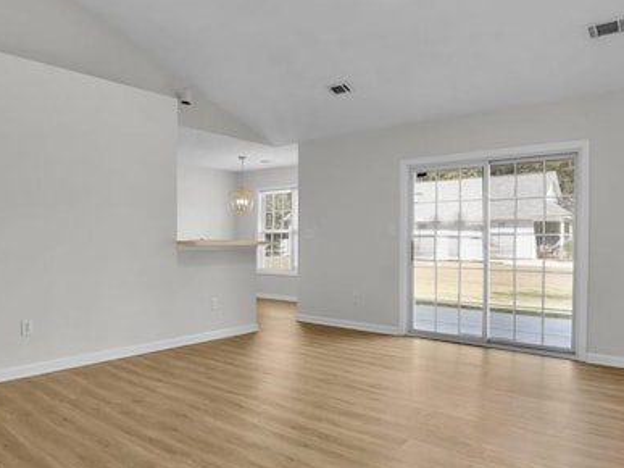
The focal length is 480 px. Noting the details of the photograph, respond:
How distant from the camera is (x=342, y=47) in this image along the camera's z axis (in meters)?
4.62

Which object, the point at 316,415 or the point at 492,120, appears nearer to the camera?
the point at 316,415

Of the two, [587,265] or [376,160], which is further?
[376,160]

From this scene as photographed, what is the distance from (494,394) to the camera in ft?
11.8

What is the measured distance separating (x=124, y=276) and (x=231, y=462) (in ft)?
8.45

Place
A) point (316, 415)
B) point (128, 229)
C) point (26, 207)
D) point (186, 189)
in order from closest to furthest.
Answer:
point (316, 415), point (26, 207), point (128, 229), point (186, 189)

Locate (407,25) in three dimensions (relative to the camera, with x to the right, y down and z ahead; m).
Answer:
(0.77, -1.75, 4.22)

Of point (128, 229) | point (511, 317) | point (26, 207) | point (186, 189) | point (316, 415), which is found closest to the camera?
point (316, 415)

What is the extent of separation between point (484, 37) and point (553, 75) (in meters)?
0.82

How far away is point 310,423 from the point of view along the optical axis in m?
2.87

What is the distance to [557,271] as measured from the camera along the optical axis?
5.02 metres

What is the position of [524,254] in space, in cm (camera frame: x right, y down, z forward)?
(215, 22, 520)

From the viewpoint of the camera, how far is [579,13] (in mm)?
3868

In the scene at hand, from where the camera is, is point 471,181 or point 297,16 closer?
point 297,16

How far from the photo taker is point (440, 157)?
559cm

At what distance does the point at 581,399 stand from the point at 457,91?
3002mm

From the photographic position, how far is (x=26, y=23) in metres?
4.08

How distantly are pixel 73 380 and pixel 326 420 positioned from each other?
206 centimetres

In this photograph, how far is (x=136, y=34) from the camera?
4.75m

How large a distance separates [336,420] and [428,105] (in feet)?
12.0

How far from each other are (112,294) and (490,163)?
4.12 meters

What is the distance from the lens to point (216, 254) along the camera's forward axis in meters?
5.32

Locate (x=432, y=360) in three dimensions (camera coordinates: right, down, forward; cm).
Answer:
(110, 119, 459)
